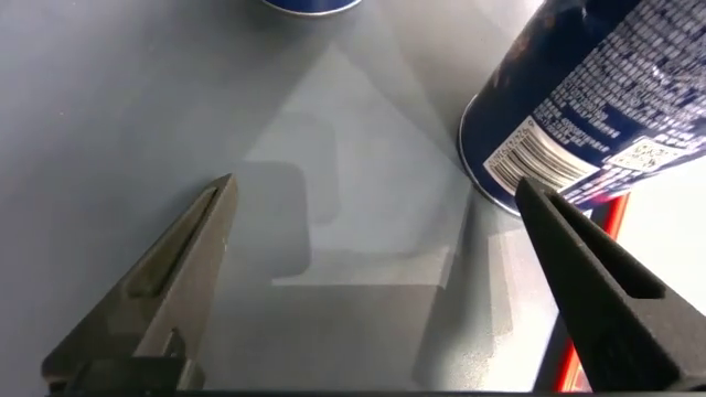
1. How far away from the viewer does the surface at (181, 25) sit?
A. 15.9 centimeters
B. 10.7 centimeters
A.
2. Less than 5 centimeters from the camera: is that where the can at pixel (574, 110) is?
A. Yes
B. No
B.
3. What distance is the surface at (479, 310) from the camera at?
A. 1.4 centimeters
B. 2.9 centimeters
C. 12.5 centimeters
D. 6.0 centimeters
C.
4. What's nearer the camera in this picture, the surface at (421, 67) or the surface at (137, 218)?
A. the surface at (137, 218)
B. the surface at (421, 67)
A.
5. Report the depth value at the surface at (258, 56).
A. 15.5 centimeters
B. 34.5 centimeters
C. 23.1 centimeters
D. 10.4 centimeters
A.
